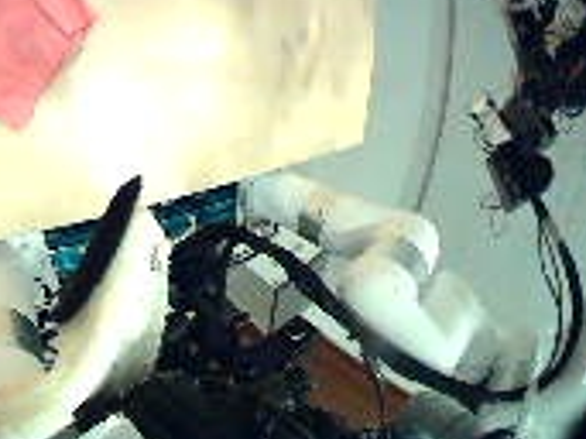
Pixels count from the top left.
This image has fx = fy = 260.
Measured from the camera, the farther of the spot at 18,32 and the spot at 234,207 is the spot at 234,207.
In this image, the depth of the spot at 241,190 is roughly 462 mm.
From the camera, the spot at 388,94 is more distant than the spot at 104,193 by 794 mm.
